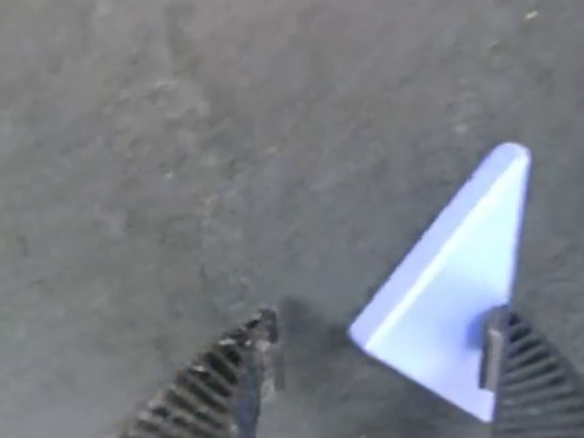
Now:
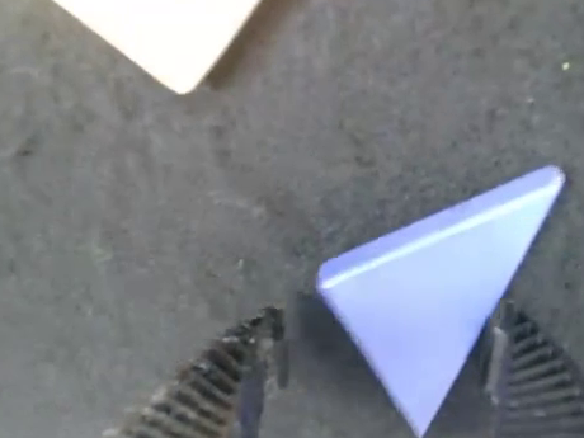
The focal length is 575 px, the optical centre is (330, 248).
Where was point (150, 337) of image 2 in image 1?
[55, 248]
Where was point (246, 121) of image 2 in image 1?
[213, 6]
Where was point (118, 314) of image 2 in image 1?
[21, 214]
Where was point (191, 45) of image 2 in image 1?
out of view
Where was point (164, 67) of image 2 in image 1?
out of view
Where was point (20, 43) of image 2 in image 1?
out of view
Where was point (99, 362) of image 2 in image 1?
out of view
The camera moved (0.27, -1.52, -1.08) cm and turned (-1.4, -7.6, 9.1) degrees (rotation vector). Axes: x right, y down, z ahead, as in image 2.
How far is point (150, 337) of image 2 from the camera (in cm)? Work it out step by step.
Same point in image 1: (55, 248)
Lens distortion: small
Corrected for the turn = (55, 248) rotated by (1.4, 7.6, -9.1) degrees = (146, 270)
Parallax in y = 270 - 337 = -67 px
Pixels from centre = 270 - 248 = 22 px
Depth = (focal length · move down - pixels from centre · move ahead) / parallax = (575 · (-1.52) - 22 · (-1.08)) / (-67) = (-874 - (-23.76)) / (-67) = -850.24 / (-67) = 12.7 cm
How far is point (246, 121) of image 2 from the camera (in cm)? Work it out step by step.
Same point in image 1: (213, 6)
Lens distortion: small
Corrected for the turn = (213, 6) rotated by (1.4, 7.6, -9.1) degrees = (253, 10)
Parallax in y = 10 - 121 = -111 px
Pixels from centre = 10 - 248 = -238 px
Depth = (focal length · move down - pixels from centre · move ahead) / parallax = (575 · (-1.52) - (-238) · (-1.08)) / (-111) = (-874 - 257.04) / (-111) = -1131.04 / (-111) = 10.2 cm
